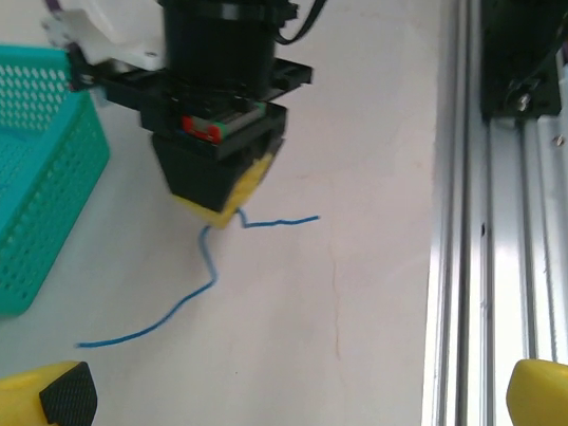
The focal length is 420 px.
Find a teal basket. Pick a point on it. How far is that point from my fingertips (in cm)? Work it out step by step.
Where the fingertips would meet: pixel (300, 382), depth ≈ 9.4 cm
Teal basket: pixel (12, 154), depth ≈ 47.0 cm
Ahead = object depth − fingertip depth = 47.0 − 9.4 = 37.6 cm
Right of the fingertips ≈ -32.3 cm
Down from the fingertips ≈ -11.8 cm
Straight-line distance = √(ahead² + right² + down²) = √(37.6² + (-32.3)² + (-11.8)²) = 51.0 cm
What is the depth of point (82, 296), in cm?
37.6
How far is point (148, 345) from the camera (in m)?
0.346
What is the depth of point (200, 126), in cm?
18.3
